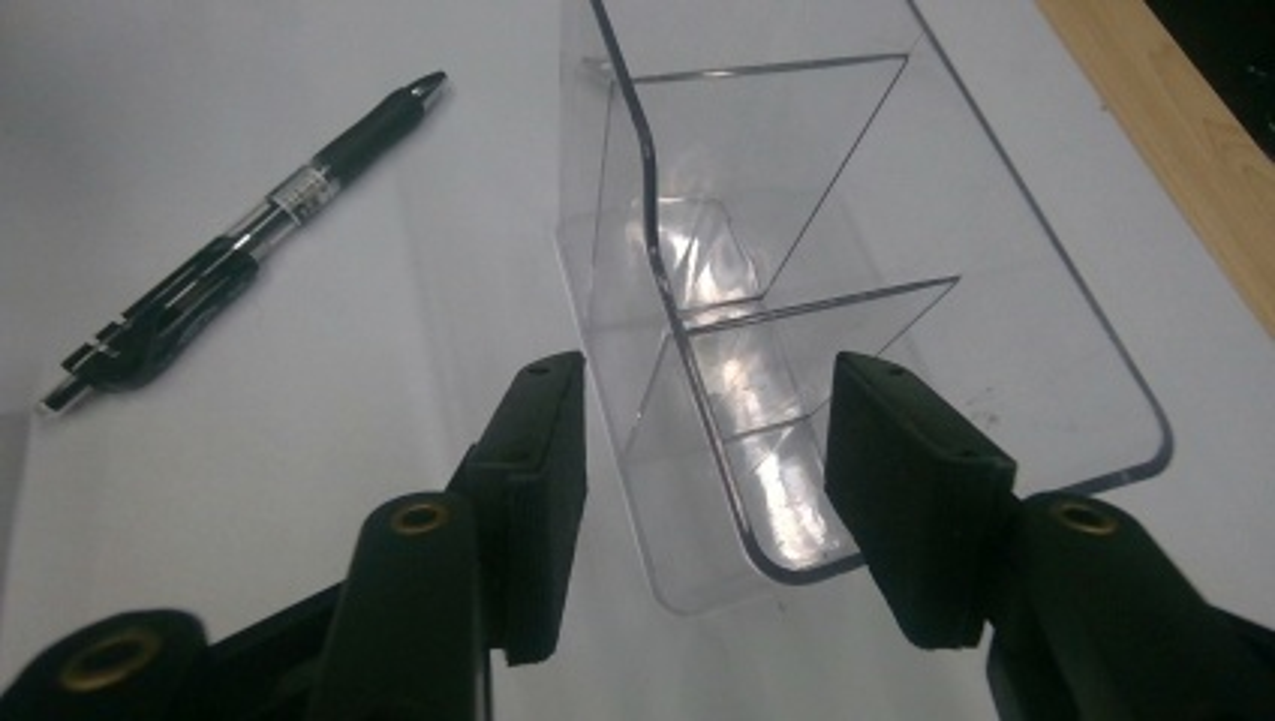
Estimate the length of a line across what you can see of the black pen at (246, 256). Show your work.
Actual size ≈ 14.1 cm
Endpoints: (54, 414), (435, 101)
Size in the image = √((435 − 54)² + (414 − 101)²) = 493 px
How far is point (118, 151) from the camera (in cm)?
20.1
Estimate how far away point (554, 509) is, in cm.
7.3
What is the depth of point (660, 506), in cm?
18.2
